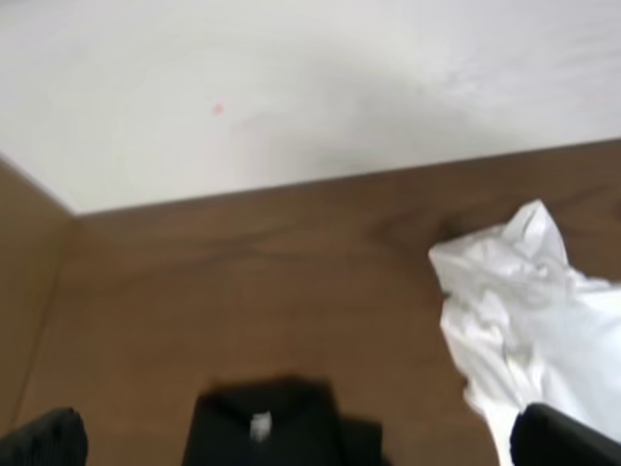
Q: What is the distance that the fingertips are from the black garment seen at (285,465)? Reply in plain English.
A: Measured at the fingertips, my distance to the black garment seen at (285,465) is 432 mm.
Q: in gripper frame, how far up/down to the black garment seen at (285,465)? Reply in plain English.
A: The gripper's vertical error to the black garment seen at (285,465), expressed in its own frame, is 332 mm down.
